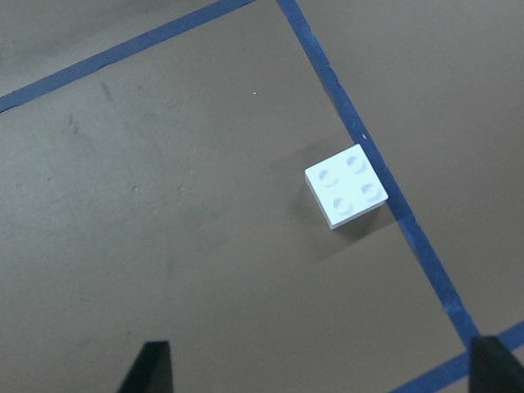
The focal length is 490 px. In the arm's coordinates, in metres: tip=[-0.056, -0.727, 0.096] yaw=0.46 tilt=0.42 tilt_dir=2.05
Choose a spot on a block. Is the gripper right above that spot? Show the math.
Block: pixel (345, 185)
Where the gripper would land: (308, 343)
Gap right in the picture ≈ 0.021 m
Gap up in the picture ≈ 0.076 m
Picture right, in the arm's axes = (cos(yaw), sin(yaw)) = (cos(0.46), sin(0.46)) = (0.896, 0.444)
Picture up, in the arm's axes = (-sin(yaw), cos(yaw)) = (-0.444, 0.896)
Move = gap right × picture right + gap up × picture up = 0.021 × (0.896, 0.444) + 0.076 × (-0.444, 0.896) = (-0.015, 0.077) m
Goal = tip + move = (-0.056, -0.727) + (-0.015, 0.077) = (-0.071, -0.650) m
Distance to move = √((-0.015)² + 0.077²) = 0.078 m
Lined up (within 0.02 m)? 0.078 ≥ 0.02, so no
